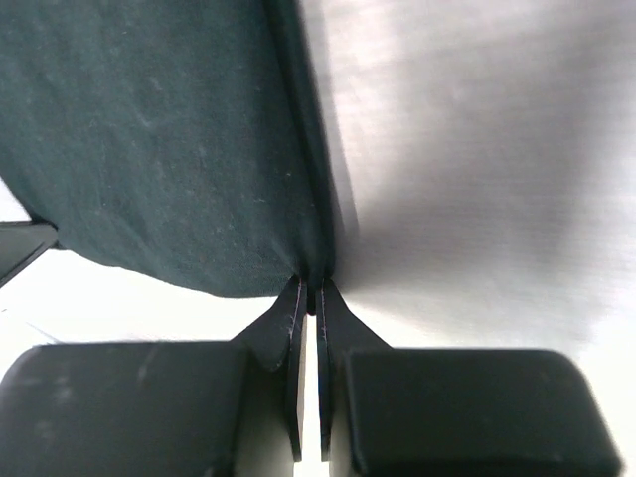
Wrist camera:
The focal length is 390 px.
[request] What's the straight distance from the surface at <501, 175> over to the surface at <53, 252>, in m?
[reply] roughly 0.37 meters
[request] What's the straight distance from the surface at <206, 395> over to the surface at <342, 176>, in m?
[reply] roughly 0.10 meters
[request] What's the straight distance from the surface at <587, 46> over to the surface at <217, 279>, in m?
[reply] roughly 0.15 meters
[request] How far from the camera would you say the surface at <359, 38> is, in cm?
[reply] roughly 10 centimeters
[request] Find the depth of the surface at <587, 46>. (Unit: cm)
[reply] roughly 7 centimeters
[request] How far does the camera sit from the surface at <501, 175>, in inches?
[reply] roughly 4 inches
